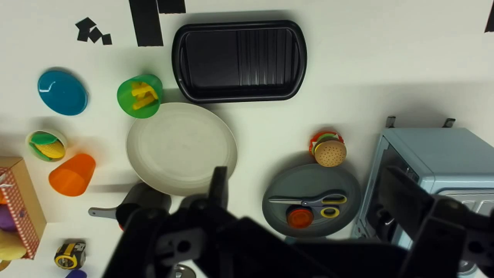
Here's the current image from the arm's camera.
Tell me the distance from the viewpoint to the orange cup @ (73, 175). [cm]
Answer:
approximately 61.1 centimeters
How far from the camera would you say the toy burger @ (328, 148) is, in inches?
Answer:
approximately 23.7 inches
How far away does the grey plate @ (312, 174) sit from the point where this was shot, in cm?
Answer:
approximately 69.4 centimeters
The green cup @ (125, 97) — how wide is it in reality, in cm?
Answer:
approximately 8.1 centimeters
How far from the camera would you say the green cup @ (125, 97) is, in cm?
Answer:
approximately 53.3 centimeters
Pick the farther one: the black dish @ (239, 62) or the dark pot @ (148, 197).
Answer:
the dark pot
